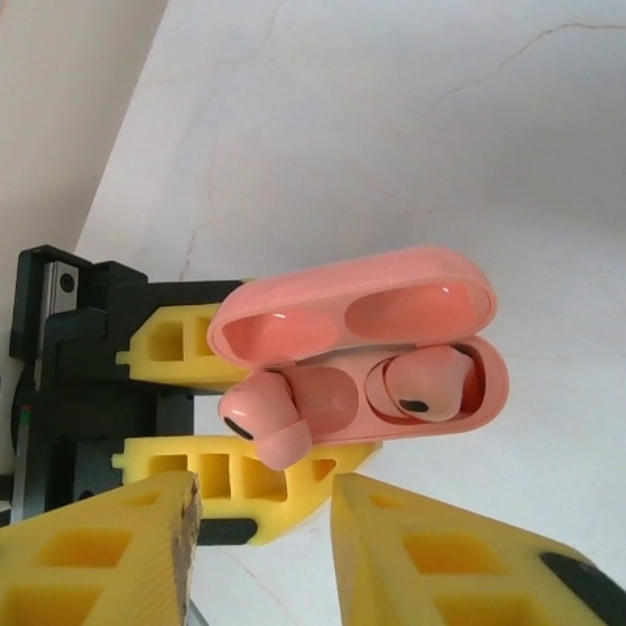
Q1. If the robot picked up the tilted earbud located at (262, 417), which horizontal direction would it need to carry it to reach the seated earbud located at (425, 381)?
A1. Right.

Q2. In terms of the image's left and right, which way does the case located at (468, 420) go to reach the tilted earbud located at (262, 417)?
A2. Left.

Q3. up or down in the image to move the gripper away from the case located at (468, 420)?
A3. Down.

